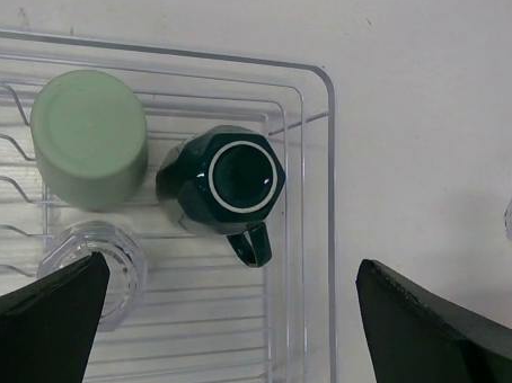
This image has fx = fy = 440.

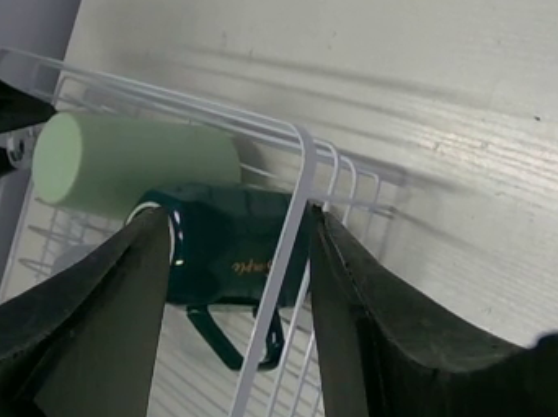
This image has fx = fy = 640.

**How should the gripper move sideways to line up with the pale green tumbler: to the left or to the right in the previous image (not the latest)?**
left

